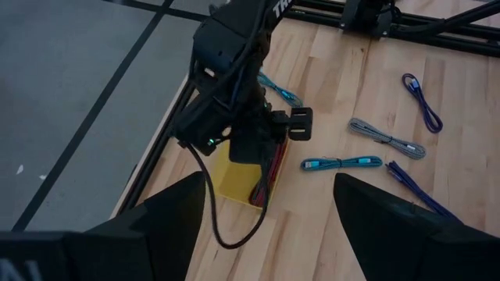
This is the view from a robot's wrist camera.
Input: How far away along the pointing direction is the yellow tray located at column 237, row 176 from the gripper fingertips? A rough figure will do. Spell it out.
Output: Three hundred ninety-four millimetres
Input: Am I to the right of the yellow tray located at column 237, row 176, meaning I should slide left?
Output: Yes
